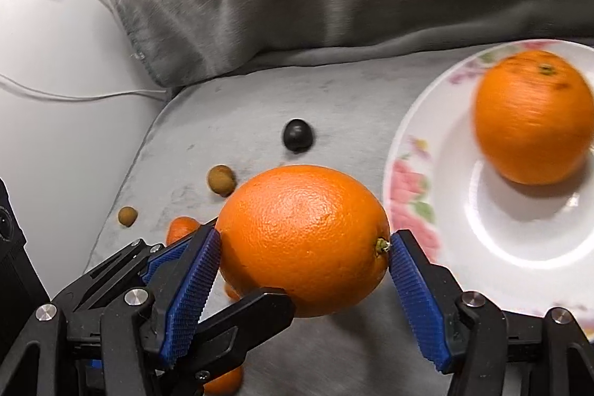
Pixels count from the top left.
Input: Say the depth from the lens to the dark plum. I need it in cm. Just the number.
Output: 26.8
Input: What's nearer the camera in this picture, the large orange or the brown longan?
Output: large orange
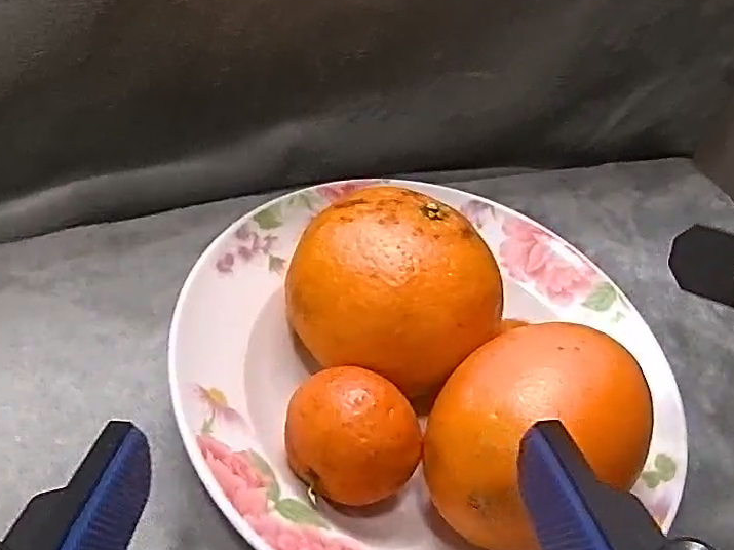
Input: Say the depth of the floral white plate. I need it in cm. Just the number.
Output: 19.2
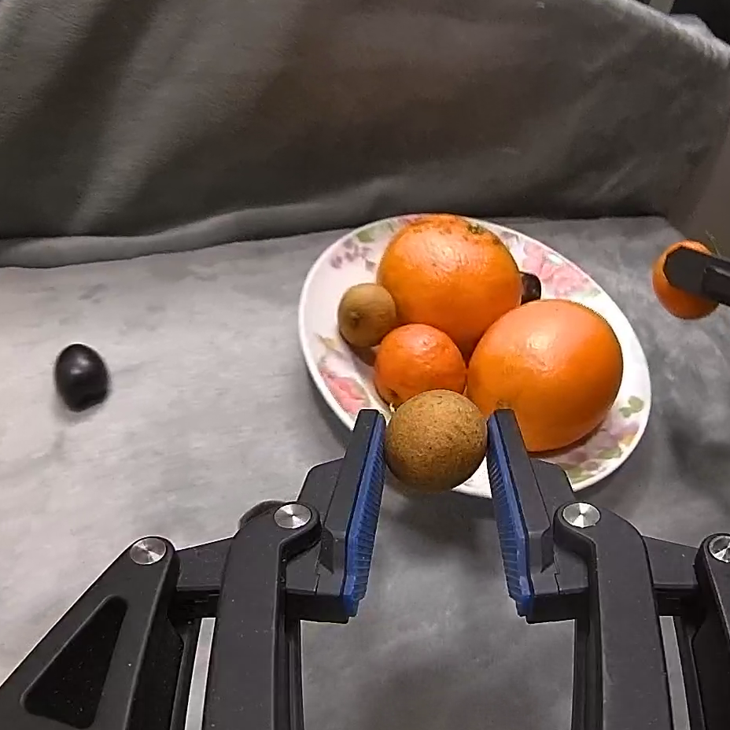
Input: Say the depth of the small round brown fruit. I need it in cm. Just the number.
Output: 10.8
